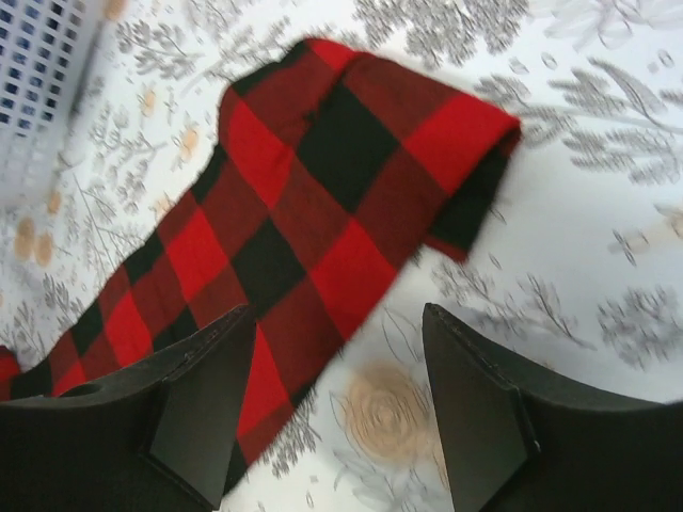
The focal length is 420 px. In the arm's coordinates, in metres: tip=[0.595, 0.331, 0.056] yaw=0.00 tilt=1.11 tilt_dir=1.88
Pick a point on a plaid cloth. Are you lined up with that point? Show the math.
Plaid cloth: pixel (352, 160)
Spot straight below the gripper: (378, 316)
Offset right in the image ~ -0.001 m
Offset up in the image ~ 0.062 m
Image right, in the arm's axes = (cos(yaw), sin(yaw)) = (cos(0.00), sin(0.00)) = (1.000, 0.000)
Image up, in the arm's axes = (-sin(yaw), cos(yaw)) = (0.000, 1.000)
Move = offset right * image right + offset up * image up = -0.001 * (1.000, 0.000) + 0.062 * (0.000, 1.000) = (-0.001, 0.062) m
Target = tip + move = (0.595, 0.331) + (-0.001, 0.062) = (0.594, 0.393) m
Length of the move = sqrt((-0.001)**2 + 0.062**2) = 0.062 m
Lined up (within 0.02 m)? 0.062 >= 0.02, so no
